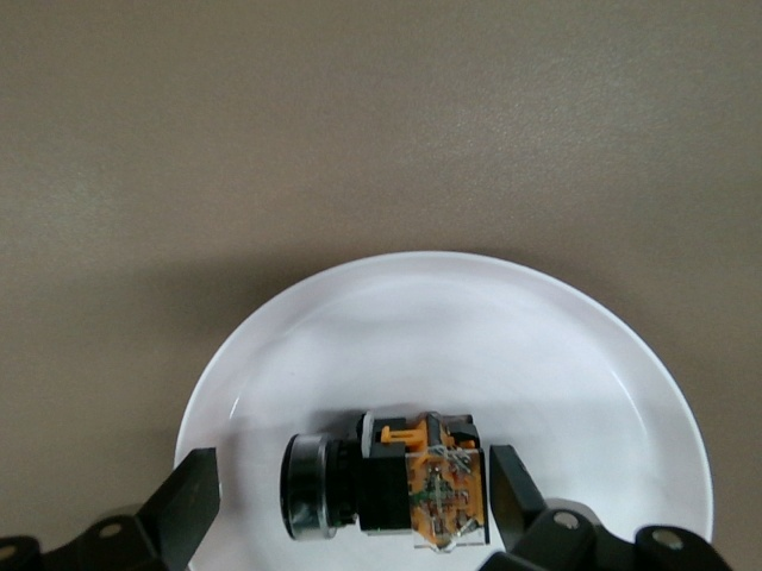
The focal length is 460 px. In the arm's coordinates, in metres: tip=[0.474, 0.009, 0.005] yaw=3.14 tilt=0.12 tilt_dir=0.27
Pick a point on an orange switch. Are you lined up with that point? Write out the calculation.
Orange switch: at (386, 488)
Going straight down, the gripper lands at: (353, 454)
Offset right in the picture ≈ 0.013 m
Offset up in the picture ≈ -0.003 m
Picture right, in the arm's axes = (cos(yaw), sin(yaw)) = (cos(3.14), sin(3.14)) = (-1.000, 0.002)
Picture up, in the arm's axes = (-sin(yaw), cos(yaw)) = (-0.002, -1.000)
Move = offset right · picture right + offset up · picture up = 0.013 · (-1.000, 0.002) + (-0.003) · (-0.002, -1.000) = (-0.013, 0.003) m
Goal = tip + move = (0.474, 0.009) + (-0.013, 0.003) = (0.461, 0.012) m
Distance to move = √((-0.013)² + 0.003²) = 0.013 m
Lined up (within 0.02 m)? 0.013 < 0.02, so yes
